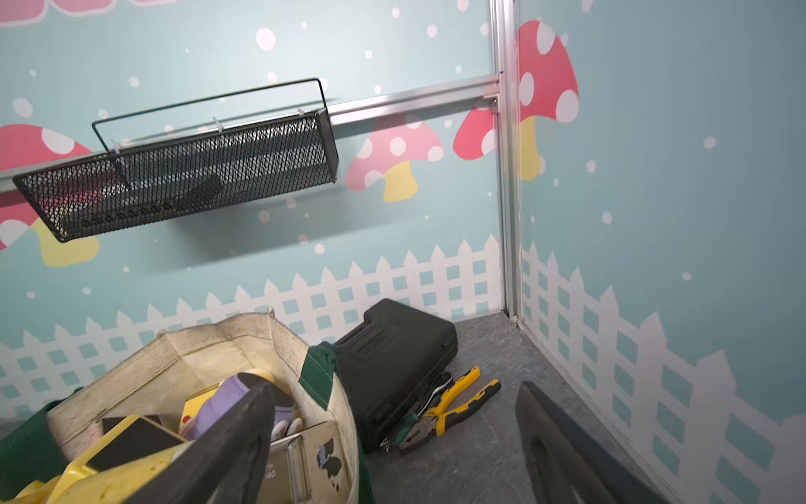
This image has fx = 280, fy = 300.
what is distance of the green strap near (320, 364) to the camera
(1) 51 centimeters
(2) 25 centimeters

2

Which way must you shift to be aligned with the green strap near (320, 364): left or right?
(1) left
(2) right

1

The large black case near (393, 354) — depth?
(1) 46 centimeters
(2) 25 centimeters
(3) 84 centimeters
(4) 14 centimeters

1

